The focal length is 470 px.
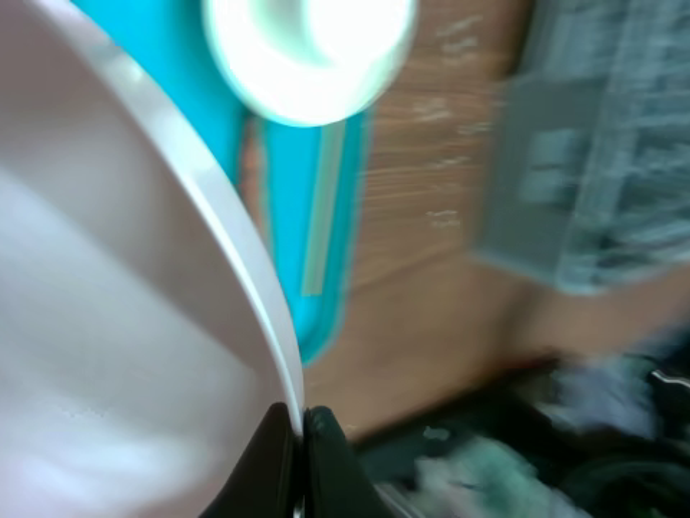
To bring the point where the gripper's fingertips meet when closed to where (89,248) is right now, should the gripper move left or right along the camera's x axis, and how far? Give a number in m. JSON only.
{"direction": "left", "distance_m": 0.051}

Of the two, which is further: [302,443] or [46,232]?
[46,232]

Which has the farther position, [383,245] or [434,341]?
[434,341]

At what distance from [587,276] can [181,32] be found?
363mm

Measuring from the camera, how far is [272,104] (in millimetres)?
245

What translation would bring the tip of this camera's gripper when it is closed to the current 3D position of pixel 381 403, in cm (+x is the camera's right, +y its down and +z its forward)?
(4.6, 11.4, 38.7)

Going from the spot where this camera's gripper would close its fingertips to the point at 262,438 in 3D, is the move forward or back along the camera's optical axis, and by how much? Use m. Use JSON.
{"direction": "back", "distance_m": 0.020}

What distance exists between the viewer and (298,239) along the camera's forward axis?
1.133 ft

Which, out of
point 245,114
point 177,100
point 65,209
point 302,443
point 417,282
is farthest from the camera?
point 417,282

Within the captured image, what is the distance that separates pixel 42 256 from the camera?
10.9 centimetres

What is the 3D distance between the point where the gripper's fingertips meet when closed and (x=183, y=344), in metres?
0.037

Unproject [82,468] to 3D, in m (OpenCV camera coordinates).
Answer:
(-0.080, 0.064, 0.134)

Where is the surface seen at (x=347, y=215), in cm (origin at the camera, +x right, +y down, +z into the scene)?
(0.1, -3.3, 35.2)

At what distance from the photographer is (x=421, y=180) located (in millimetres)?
396

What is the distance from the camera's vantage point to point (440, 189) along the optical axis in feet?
1.350

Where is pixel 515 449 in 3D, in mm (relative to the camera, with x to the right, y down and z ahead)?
(188, 212, 537)

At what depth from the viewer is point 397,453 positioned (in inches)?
20.06

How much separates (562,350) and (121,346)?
0.648 metres

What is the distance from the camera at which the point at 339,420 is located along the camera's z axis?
0.458 metres

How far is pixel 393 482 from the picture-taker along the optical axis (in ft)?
1.718

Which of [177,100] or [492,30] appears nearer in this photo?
[177,100]

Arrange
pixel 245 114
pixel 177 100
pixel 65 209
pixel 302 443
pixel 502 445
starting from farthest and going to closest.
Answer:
pixel 502 445 → pixel 245 114 → pixel 177 100 → pixel 65 209 → pixel 302 443

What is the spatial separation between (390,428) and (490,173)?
28.1 cm

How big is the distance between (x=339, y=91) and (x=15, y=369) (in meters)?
0.208

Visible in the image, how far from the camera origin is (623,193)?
428mm

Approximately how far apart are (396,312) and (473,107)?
19.0 centimetres

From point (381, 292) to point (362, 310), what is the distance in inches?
0.90
